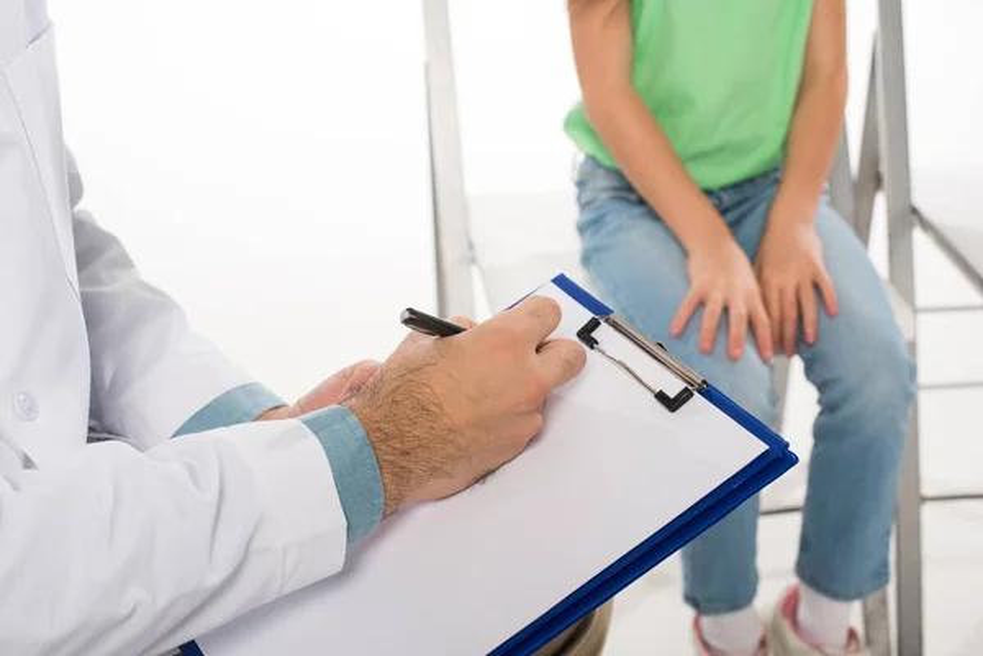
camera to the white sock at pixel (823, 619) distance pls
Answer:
Maybe 182 centimeters.
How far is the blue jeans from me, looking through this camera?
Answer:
Roughly 168 centimeters from the viewpoint.
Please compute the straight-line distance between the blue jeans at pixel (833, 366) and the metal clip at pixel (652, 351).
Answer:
46 centimeters or so.
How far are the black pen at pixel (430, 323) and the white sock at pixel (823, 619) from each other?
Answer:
roughly 80 centimeters
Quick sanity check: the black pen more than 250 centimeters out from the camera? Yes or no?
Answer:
No
